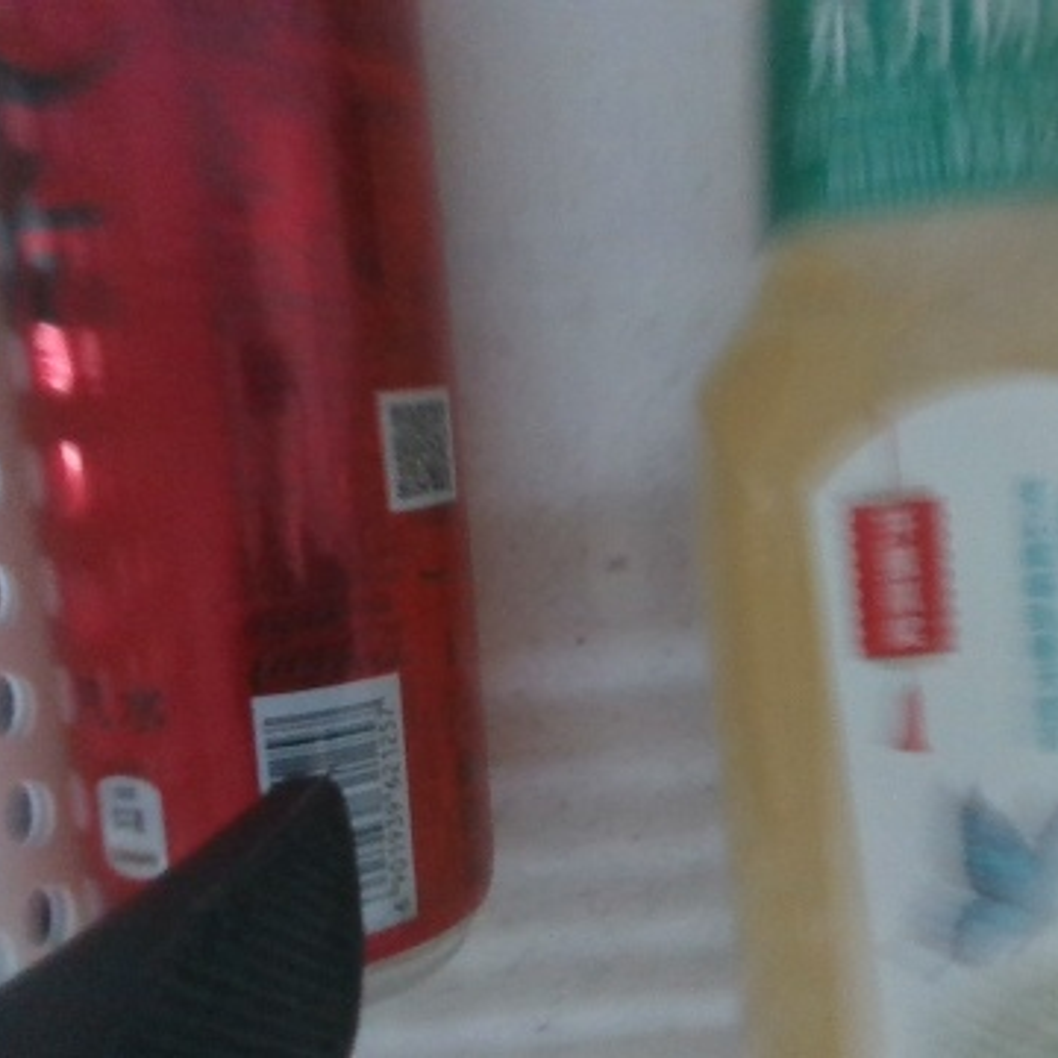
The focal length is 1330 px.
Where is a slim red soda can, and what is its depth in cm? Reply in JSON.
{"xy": [216, 157], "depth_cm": 16.5}
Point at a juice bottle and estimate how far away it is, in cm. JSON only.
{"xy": [959, 412], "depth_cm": 16.9}
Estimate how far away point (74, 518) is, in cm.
17.3
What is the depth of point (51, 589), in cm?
18.0
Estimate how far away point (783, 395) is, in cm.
18.3
